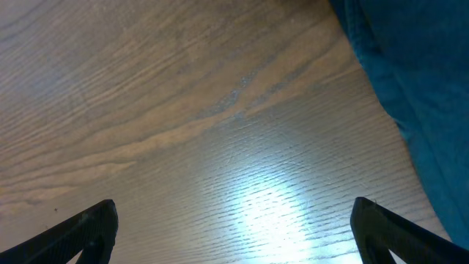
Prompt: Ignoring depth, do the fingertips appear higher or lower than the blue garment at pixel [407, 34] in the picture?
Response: In the picture, the fingertips appear lower than the blue garment at pixel [407, 34].

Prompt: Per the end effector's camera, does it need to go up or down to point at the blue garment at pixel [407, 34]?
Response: In the gripper's camera frame, the direction toward the blue garment at pixel [407, 34] is up.

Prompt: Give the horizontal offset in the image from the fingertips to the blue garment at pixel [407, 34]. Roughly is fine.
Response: The sideways correction needed to align the end effector with the blue garment at pixel [407, 34] is 5 inches to the right.

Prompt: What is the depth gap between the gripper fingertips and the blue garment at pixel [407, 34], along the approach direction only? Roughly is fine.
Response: The axial distance from the jaws to the blue garment at pixel [407, 34] is 4 inches.

